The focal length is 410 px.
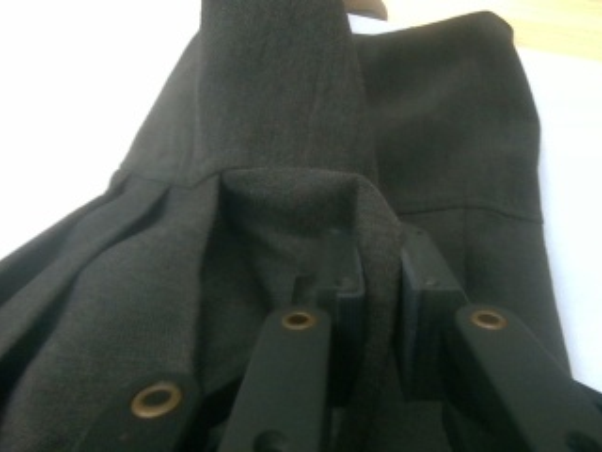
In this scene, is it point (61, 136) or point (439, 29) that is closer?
point (439, 29)

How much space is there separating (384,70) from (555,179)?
0.406 ft

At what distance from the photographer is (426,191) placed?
213 millimetres

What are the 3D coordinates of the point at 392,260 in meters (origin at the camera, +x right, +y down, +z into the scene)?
(0.022, 0.008, 0.096)

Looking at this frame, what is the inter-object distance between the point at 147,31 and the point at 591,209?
0.339 metres

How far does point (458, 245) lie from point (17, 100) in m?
0.342

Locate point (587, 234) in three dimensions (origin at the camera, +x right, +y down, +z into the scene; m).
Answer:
(0.168, 0.005, 0.225)

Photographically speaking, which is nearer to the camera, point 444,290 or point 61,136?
point 444,290

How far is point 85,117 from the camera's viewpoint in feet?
1.038

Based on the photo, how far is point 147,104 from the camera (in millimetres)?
309

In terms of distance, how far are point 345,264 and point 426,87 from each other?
0.580 ft

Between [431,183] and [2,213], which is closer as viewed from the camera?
[431,183]

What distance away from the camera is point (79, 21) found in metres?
0.344

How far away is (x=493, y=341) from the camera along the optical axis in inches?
2.47

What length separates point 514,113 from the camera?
0.218 metres

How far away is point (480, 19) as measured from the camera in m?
0.227

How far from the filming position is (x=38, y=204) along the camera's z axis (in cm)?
30.4

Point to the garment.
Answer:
(266, 142)
